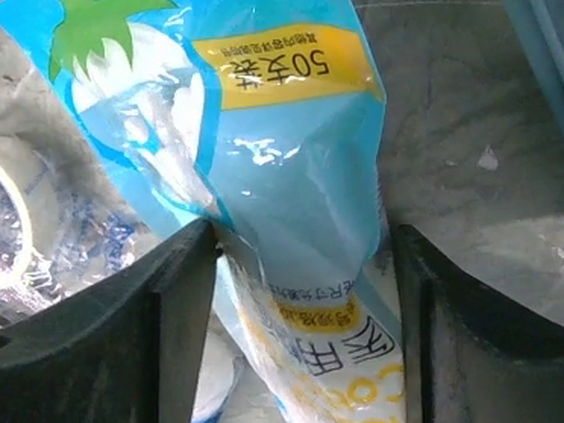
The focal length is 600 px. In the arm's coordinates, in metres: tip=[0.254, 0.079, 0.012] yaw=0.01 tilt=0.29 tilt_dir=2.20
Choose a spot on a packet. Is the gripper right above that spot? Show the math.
Packet: pixel (208, 56)
Spot straight below the gripper: (312, 226)
Gap right in the picture ~ -0.015 m
Gap up in the picture ~ 0.053 m
Picture right, in the arm's axes = (cos(yaw), sin(yaw)) = (cos(0.01), sin(0.01)) = (1.000, 0.010)
Picture up, in the arm's axes = (-sin(yaw), cos(yaw)) = (-0.010, 1.000)
Move = gap right * picture right + gap up * picture up = -0.015 * (1.000, 0.010) + 0.053 * (-0.010, 1.000) = (-0.016, 0.053) m
Goal = tip + move = (0.254, 0.079) + (-0.016, 0.053) = (0.238, 0.132) m
Distance to move = sqrt((-0.016)**2 + 0.053**2) = 0.055 m
Lined up (within 0.02 m)? 0.055 >= 0.02, so no
